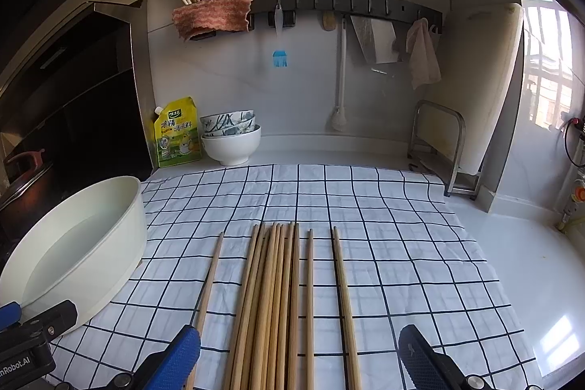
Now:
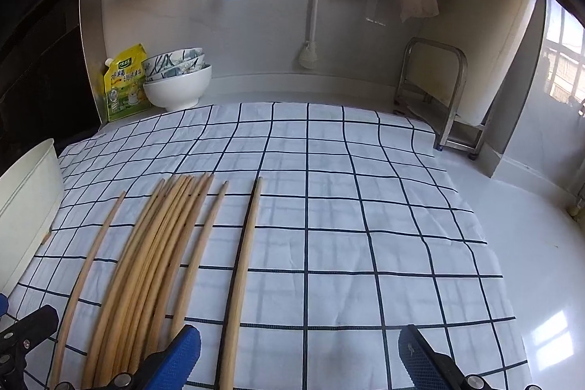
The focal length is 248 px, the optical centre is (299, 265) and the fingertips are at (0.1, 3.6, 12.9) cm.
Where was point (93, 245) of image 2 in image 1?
[208, 271]
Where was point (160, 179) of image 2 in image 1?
[252, 225]
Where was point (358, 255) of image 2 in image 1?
[409, 274]
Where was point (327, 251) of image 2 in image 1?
[391, 273]
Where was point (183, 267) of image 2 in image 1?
[302, 286]
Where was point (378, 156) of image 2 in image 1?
[407, 207]
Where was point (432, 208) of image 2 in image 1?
[447, 242]
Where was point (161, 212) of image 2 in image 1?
[270, 249]
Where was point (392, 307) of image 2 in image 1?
[435, 302]
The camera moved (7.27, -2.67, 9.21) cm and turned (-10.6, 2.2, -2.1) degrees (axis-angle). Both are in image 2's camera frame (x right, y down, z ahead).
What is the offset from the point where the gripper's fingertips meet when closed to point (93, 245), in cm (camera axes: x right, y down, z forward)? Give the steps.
In image 1: (208, 271)
Lens distortion: too large to triangulate
Estimated depth: about 16.3 cm
Right of the camera: about -18.4 cm
Down from the camera: about -1.7 cm
From the fingertips = (right, down, depth) - fingertips = (-18.4, -1.7, 16.3) - (0.1, 3.6, 12.9) = (-18.5, -5.3, 3.4) cm
Between the fingers? no
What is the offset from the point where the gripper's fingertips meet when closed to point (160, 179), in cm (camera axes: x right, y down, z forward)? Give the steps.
In image 1: (252, 225)
Lens distortion: too large to triangulate
Estimated depth: about 21.9 cm
Right of the camera: about -14.7 cm
Down from the camera: about -9.0 cm
From the fingertips = (right, down, depth) - fingertips = (-14.7, -9.0, 21.9) - (0.1, 3.6, 12.9) = (-14.8, -12.6, 9.0) cm
Between the fingers? no
